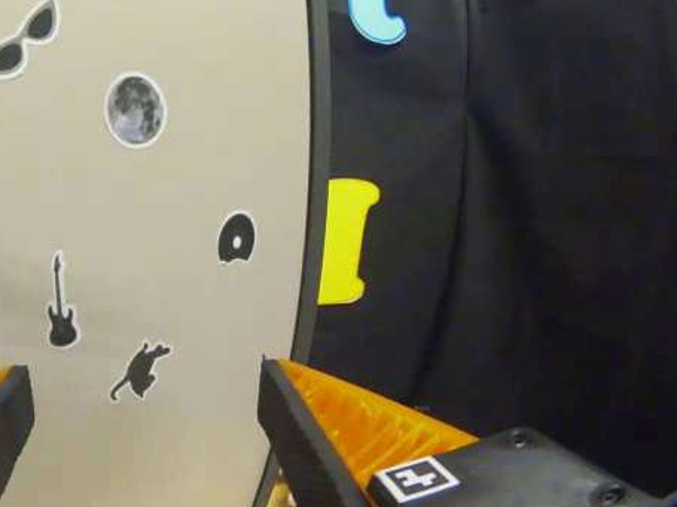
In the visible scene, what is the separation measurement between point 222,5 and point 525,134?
948 mm

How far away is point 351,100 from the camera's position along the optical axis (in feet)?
3.336

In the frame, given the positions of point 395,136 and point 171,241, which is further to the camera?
point 395,136

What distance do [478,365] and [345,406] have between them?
3.800 feet

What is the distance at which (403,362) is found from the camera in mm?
1290

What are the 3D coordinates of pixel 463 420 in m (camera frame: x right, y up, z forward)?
(0.374, -0.501, 1.191)

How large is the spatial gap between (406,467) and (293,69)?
358 millimetres

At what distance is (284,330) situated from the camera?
424mm

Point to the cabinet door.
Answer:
(75,202)

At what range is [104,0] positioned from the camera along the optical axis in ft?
0.681

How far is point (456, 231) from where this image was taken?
127.3cm

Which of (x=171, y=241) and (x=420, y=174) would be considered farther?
(x=420, y=174)

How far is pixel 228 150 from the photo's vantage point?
1.043ft

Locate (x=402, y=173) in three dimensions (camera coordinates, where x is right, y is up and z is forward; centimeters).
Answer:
(15.9, 20.6, 113.2)

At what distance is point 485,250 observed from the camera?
1.200 meters

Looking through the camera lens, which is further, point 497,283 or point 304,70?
point 497,283

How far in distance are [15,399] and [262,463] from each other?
0.407 m

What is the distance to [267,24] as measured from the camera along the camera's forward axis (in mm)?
332
